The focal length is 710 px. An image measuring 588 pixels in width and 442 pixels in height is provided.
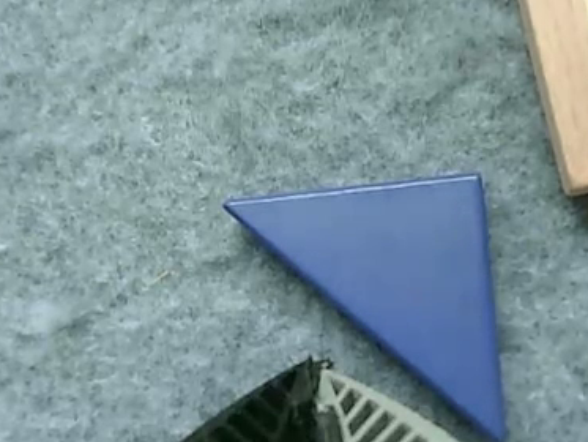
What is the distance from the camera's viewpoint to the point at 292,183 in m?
0.14

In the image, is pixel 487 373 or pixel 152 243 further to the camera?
pixel 152 243

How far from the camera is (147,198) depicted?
0.14 m

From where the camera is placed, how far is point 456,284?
0.389 ft

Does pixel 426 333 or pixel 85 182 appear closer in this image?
pixel 426 333

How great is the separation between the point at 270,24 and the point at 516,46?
47 mm

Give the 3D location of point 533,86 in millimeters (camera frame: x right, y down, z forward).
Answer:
(44, -25, 129)

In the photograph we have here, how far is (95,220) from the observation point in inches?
5.79

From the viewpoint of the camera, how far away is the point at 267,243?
0.13 meters

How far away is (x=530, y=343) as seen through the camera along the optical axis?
0.12 metres

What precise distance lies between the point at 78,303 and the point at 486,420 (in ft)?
0.27

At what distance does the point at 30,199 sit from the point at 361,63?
0.237ft

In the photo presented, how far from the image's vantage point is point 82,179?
5.86 inches

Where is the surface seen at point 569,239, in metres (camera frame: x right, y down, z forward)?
(0.049, 0.003, 0.124)

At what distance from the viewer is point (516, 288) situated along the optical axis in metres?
0.12

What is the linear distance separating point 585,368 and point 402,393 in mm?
32
